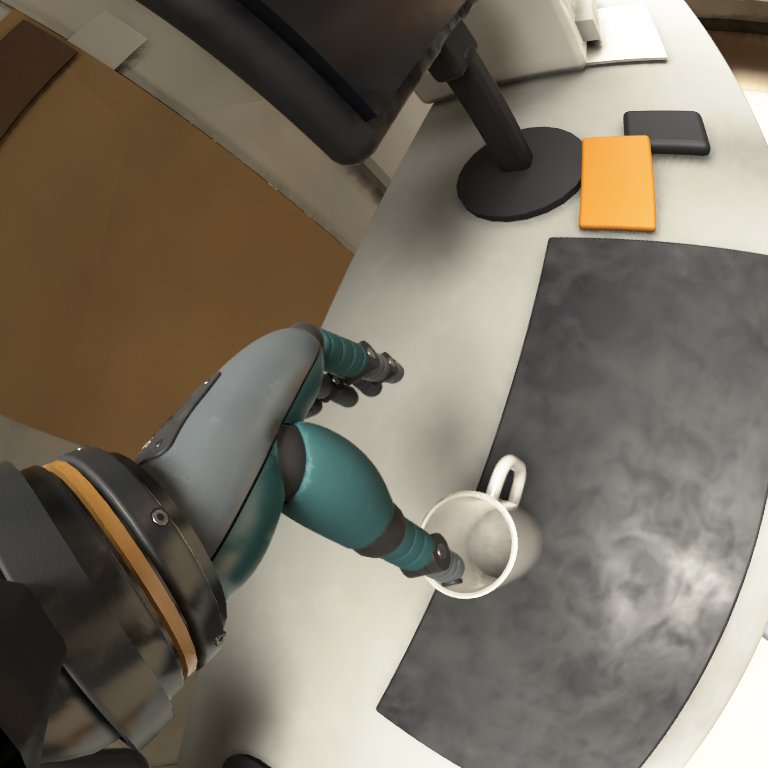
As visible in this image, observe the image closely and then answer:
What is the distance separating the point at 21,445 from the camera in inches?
25.43

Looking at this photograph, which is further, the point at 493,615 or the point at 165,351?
the point at 165,351

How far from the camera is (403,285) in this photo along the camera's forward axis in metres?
0.55

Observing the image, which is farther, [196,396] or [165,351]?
[165,351]

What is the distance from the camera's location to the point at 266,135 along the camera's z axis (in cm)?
101.5

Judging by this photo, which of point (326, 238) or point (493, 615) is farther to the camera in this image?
point (326, 238)

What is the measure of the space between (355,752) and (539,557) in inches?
13.92

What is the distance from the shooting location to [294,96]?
199mm

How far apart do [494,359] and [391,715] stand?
425mm

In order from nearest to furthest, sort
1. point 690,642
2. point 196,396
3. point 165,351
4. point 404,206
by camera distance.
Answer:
point 196,396 → point 690,642 → point 404,206 → point 165,351

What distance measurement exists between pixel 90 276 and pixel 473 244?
834 mm

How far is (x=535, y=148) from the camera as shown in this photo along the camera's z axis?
45.7 centimetres

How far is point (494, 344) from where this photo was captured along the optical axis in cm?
41.7

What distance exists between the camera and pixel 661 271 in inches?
11.85

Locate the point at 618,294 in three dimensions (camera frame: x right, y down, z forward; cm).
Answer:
(24.3, -9.3, 32.6)

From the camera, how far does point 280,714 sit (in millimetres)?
384

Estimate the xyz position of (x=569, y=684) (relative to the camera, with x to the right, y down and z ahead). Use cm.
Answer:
(16.1, 26.2, 22.1)

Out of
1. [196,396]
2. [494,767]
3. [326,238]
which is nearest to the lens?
[196,396]

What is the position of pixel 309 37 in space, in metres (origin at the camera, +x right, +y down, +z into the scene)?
(-0.049, -0.229, 0.167)

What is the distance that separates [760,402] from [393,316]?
0.47m

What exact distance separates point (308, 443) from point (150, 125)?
3.445 ft

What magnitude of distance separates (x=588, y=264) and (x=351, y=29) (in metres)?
0.33

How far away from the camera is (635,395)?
287mm
